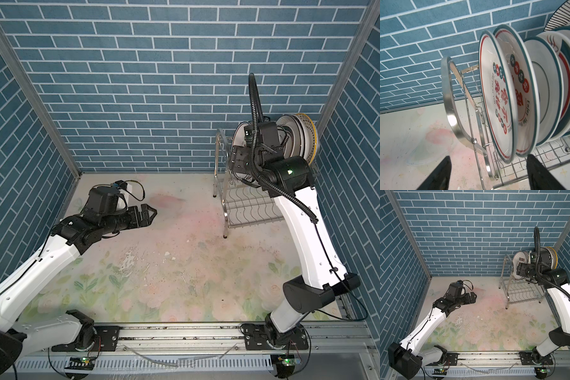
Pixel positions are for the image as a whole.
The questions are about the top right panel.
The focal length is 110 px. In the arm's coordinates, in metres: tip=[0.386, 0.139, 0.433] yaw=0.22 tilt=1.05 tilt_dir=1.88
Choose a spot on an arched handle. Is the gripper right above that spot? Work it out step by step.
Arched handle: at (448, 98)
Spot straight below the gripper: (501, 171)
Error right in the picture ≈ -0.057 m
Error up in the picture ≈ 0.071 m
Picture right, in the arm's axes = (cos(yaw), sin(yaw)) = (cos(0.22), sin(0.22)) = (0.976, 0.218)
Picture up, in the arm's axes = (-sin(yaw), cos(yaw)) = (-0.218, 0.976)
Move = error right × picture right + error up × picture up = -0.057 × (0.976, 0.218) + 0.071 × (-0.218, 0.976) = (-0.071, 0.057) m
New position = tip + move = (0.386, 0.139) + (-0.071, 0.057) = (0.315, 0.196) m
Distance to move = √((-0.071)² + 0.057²) = 0.091 m
Lined up (within 0.02 m)? 0.091 ≥ 0.02, so no
